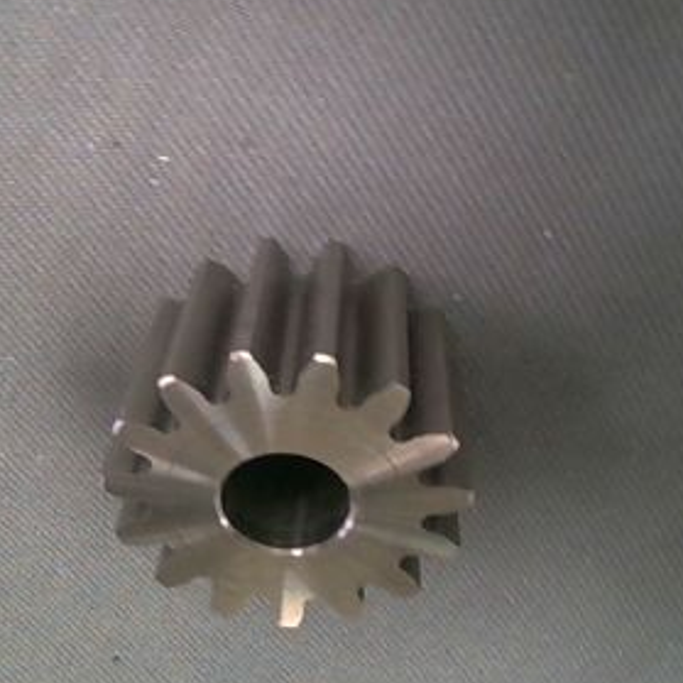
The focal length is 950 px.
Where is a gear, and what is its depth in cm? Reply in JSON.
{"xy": [287, 495], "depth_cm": 11.3}
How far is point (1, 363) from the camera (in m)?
0.129
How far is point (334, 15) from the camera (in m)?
0.103
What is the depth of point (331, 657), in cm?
15.7
